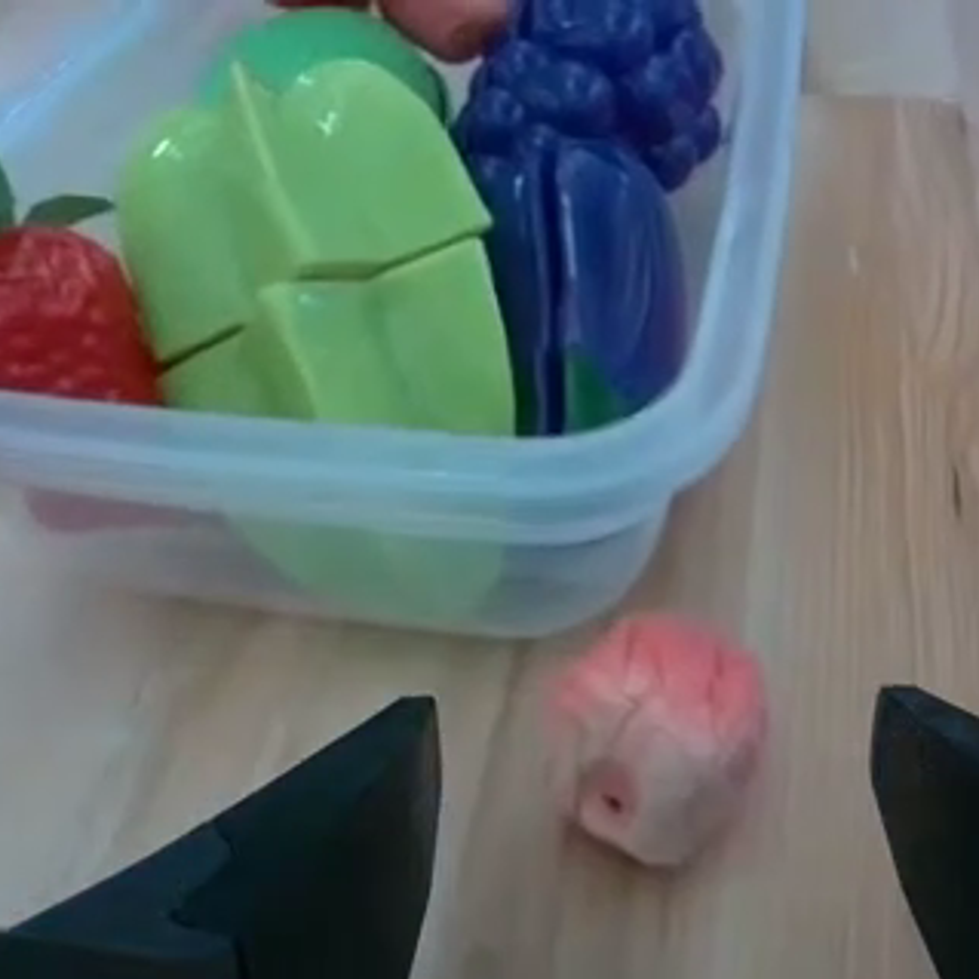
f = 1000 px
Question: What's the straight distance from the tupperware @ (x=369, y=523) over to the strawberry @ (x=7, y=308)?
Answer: about 2.1 inches

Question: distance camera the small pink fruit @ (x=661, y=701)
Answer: about 4.6 inches

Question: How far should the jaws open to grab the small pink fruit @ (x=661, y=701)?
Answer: about 1.0 inches

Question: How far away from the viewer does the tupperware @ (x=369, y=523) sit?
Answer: about 4.3 inches

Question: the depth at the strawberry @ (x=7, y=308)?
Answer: about 4.6 inches

